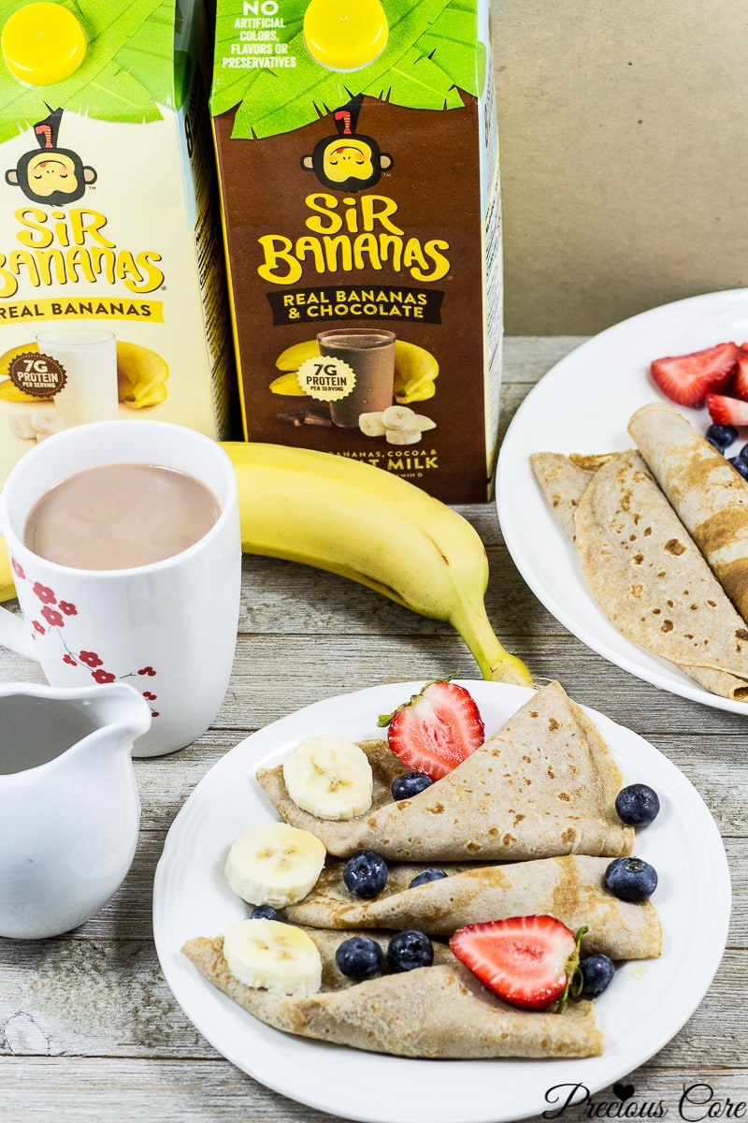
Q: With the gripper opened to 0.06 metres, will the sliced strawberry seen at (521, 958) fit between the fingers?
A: yes
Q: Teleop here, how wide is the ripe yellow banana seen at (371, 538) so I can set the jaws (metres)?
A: 0.044
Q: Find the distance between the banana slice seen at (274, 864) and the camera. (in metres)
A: 0.564
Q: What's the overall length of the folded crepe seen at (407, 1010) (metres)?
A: 0.128
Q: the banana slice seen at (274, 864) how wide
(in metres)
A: 0.034
